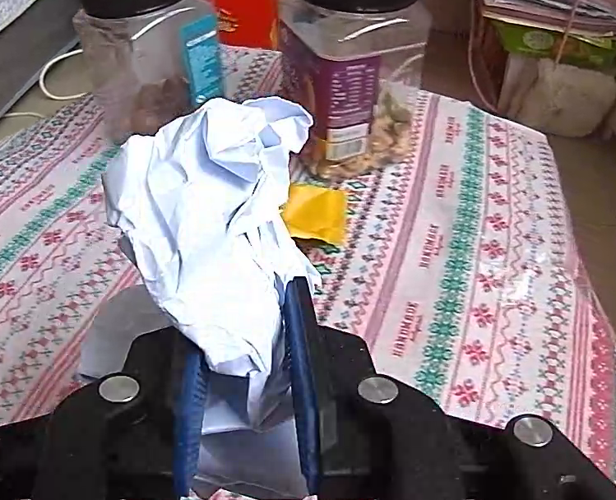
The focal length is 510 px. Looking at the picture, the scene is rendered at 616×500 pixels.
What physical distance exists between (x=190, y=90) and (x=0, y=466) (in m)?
0.368

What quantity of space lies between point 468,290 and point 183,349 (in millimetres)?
275

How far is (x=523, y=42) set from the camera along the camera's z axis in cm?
79.4

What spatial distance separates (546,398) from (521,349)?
38 mm

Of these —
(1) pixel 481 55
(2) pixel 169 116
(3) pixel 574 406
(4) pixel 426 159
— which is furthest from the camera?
(1) pixel 481 55

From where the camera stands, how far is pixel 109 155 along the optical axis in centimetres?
42.6

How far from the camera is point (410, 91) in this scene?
377mm

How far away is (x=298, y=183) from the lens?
0.407m

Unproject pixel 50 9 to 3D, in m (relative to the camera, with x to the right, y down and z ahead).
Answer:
(-0.532, -0.488, 0.866)

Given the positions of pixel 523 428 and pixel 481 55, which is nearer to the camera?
pixel 523 428

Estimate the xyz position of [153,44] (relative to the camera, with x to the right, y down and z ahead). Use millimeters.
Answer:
(-113, -150, 339)

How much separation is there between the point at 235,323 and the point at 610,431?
0.288 meters

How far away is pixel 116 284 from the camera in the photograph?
0.333 metres

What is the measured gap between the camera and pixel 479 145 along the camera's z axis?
0.436 meters

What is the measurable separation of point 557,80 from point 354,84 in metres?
0.631

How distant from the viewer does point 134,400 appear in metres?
0.075

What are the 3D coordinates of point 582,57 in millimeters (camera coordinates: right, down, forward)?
(507, -321, 771)

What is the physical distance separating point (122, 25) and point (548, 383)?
1.249 feet

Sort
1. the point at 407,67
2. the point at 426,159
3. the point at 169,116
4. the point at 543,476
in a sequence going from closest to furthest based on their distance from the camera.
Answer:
1. the point at 543,476
2. the point at 407,67
3. the point at 169,116
4. the point at 426,159

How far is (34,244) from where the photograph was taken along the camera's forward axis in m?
0.350

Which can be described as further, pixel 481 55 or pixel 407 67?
pixel 481 55

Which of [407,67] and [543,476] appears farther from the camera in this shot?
[407,67]

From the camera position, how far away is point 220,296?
0.099m
